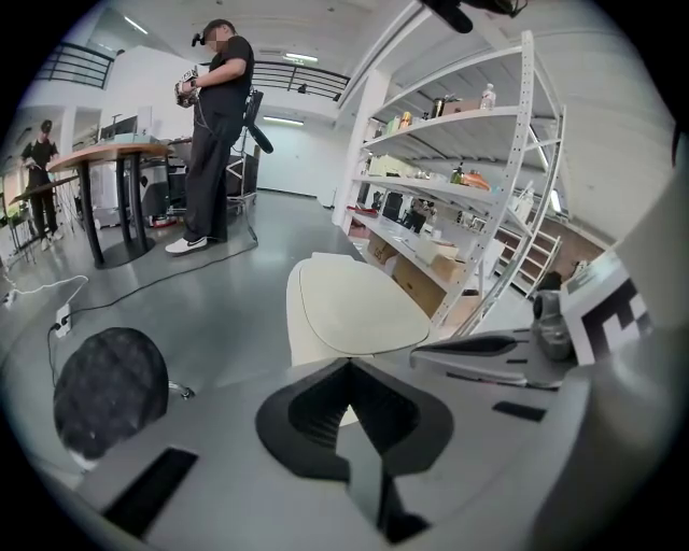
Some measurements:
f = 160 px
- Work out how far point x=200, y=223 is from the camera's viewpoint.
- Somewhere near 0.847 m.
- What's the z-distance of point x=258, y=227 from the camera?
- 1.540 m, roughly.
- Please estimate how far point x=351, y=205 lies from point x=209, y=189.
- Approximately 1.677 m.
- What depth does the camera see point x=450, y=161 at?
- Looks like 1.158 m.
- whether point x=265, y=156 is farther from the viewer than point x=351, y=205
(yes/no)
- Yes
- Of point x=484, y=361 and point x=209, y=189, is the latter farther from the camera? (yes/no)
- Yes
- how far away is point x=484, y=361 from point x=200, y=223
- Roughly 1.395 m.
